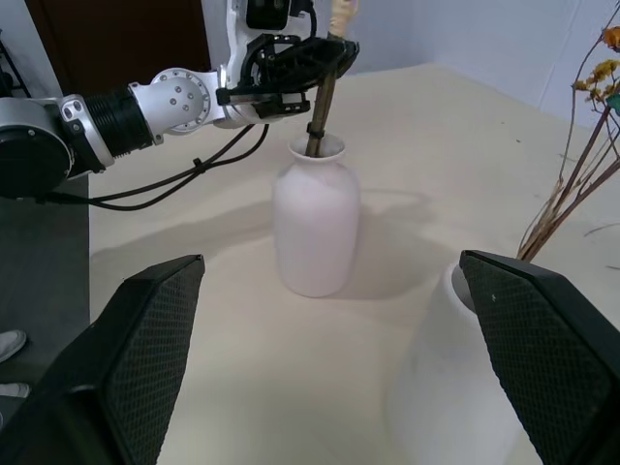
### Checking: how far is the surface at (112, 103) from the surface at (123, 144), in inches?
Around 1.4 in.

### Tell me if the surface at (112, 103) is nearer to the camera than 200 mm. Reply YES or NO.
NO.

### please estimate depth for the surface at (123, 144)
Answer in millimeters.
Around 334 mm.

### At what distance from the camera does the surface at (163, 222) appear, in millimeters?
Around 454 mm.

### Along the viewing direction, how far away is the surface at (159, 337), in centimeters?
Around 7.2 cm.

